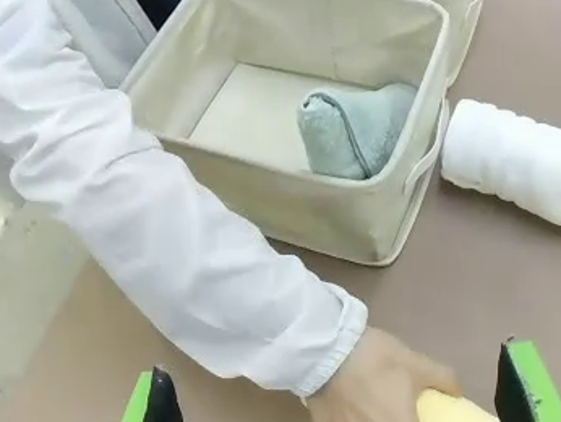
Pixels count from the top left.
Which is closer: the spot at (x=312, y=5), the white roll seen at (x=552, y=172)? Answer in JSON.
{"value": "white roll seen at (x=552, y=172)"}
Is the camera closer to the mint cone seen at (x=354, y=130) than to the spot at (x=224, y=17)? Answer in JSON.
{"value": true}
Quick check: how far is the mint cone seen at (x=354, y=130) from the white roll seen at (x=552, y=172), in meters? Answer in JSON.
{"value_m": 0.184}
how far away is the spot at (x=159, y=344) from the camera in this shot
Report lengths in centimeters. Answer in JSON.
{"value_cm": 55.1}
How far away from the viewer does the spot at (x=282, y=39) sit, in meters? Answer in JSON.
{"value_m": 0.648}
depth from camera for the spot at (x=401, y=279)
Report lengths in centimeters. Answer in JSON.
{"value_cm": 53.9}
